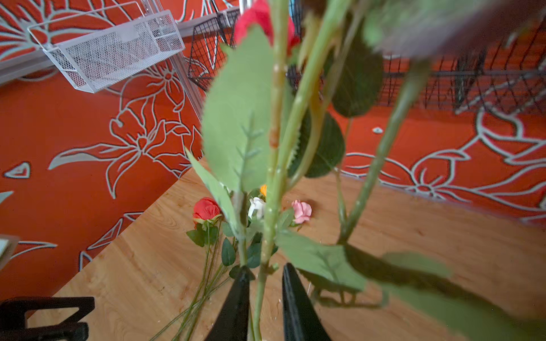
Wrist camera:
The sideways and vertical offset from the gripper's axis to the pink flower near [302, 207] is 8.7 cm to the right and 19.3 cm down.
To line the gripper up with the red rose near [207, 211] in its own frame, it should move 15.0 cm to the left and 24.1 cm down.
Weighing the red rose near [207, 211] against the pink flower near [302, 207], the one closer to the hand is the pink flower.
